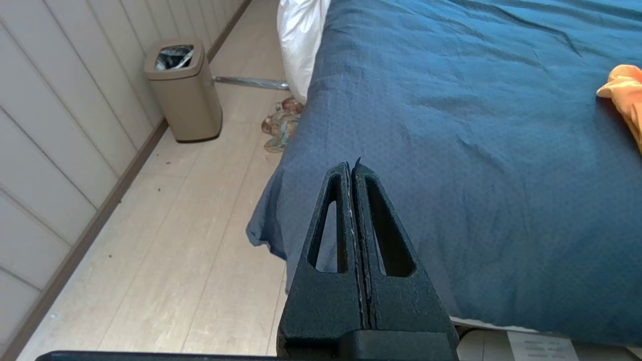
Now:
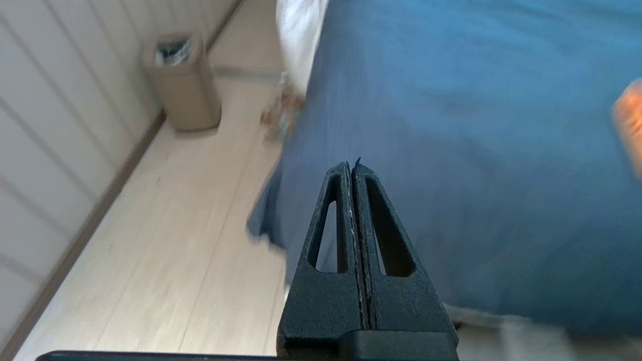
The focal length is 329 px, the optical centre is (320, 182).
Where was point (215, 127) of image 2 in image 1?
[217, 136]
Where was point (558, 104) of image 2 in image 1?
[560, 106]
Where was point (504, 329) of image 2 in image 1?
[510, 337]
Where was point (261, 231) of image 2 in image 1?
[261, 238]
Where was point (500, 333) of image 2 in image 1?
[507, 343]
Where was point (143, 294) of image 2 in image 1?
[142, 303]
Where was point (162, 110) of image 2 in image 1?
[164, 118]
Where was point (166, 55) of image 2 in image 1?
[169, 64]
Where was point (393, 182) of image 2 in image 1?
[394, 185]
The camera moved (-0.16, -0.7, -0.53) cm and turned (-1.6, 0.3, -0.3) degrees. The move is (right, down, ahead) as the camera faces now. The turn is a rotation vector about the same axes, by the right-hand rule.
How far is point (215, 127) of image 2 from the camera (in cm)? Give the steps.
Same point in image 1: (217, 136)
Lens distortion: small
With the camera's turn undone = (217, 136) rotated by (1.6, -0.3, 0.3) degrees = (215, 126)
Shift in y = 126 - 127 = -1 px, too small to triangulate
Depth ≈ 127.0 cm
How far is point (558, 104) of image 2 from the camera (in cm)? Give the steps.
Same point in image 1: (560, 106)
Lens distortion: small
With the camera's turn undone = (560, 106) rotated by (1.6, -0.3, 0.3) degrees = (559, 98)
Shift in y = 98 - 104 = -6 px, too small to triangulate
Depth ≈ 41.4 cm
